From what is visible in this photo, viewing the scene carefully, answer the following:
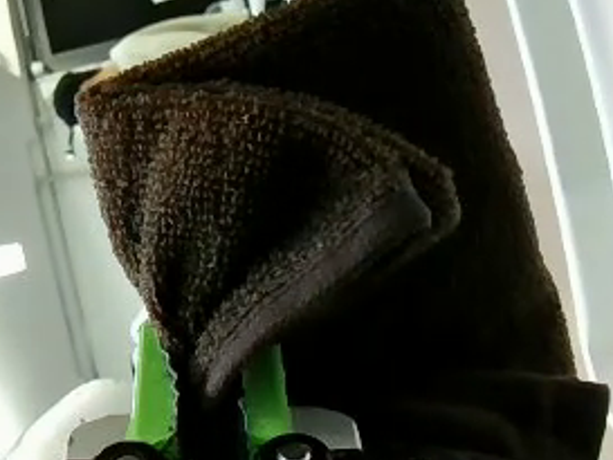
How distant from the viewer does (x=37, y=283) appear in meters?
4.913

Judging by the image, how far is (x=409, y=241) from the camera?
121 mm

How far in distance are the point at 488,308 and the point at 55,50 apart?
5.462m

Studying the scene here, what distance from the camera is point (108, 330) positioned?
5.433m

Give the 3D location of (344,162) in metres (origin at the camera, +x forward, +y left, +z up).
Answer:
(0.114, -0.005, 0.009)

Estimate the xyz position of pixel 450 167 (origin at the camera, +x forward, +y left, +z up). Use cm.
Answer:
(13.0, -2.3, 1.0)

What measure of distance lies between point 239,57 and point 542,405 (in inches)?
3.15

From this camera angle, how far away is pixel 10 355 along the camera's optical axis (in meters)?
4.271

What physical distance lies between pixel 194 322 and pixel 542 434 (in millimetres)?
66

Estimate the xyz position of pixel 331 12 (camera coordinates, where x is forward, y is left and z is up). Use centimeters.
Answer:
(12.1, -0.4, 3.3)

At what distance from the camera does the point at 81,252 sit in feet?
17.583

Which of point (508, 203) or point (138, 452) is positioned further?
point (508, 203)

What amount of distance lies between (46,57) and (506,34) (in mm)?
5159

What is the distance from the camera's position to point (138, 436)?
10.9 centimetres

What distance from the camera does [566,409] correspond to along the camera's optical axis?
0.465ft

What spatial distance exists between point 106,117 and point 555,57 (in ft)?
0.954

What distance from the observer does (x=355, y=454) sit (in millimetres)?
103

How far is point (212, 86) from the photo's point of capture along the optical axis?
0.383ft
